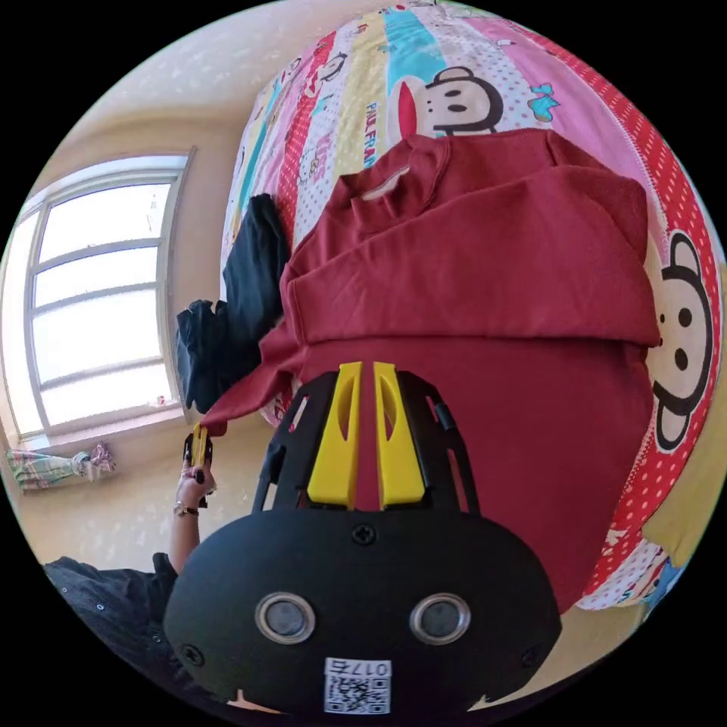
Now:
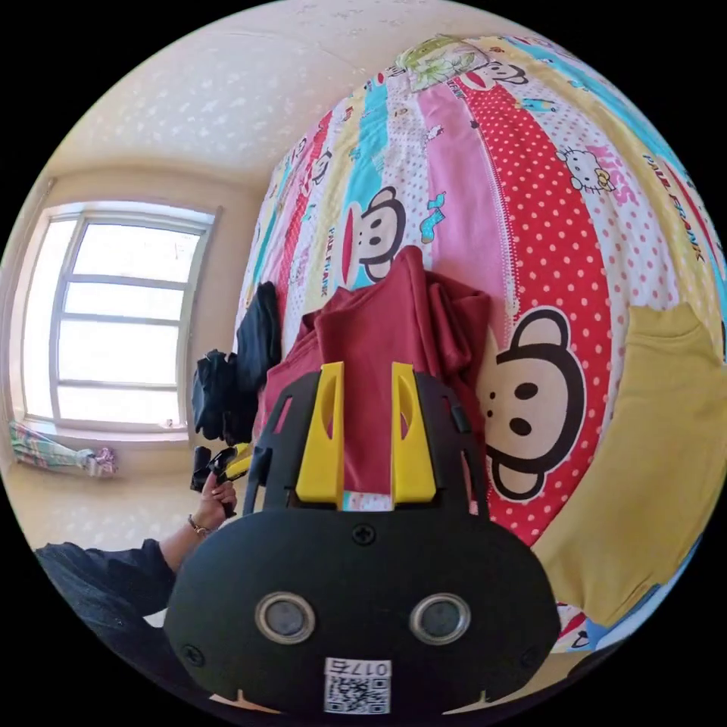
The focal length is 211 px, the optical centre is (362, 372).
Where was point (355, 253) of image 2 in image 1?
[424, 120]
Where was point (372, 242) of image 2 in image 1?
[452, 109]
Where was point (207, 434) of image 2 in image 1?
[201, 405]
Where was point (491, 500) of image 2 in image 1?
[650, 453]
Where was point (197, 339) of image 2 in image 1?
[177, 296]
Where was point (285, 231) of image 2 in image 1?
[283, 136]
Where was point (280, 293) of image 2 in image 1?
[284, 201]
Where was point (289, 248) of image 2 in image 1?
[294, 148]
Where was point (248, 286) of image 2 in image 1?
[232, 217]
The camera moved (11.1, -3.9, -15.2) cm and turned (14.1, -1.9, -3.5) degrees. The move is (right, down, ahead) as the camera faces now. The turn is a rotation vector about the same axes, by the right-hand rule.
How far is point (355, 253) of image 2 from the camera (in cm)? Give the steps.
Same point in image 1: (424, 120)
Lens distortion: too large to triangulate
Depth ≈ 34.9 cm
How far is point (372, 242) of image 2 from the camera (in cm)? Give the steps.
Same point in image 1: (452, 109)
Lens distortion: too large to triangulate
Depth ≈ 32.2 cm
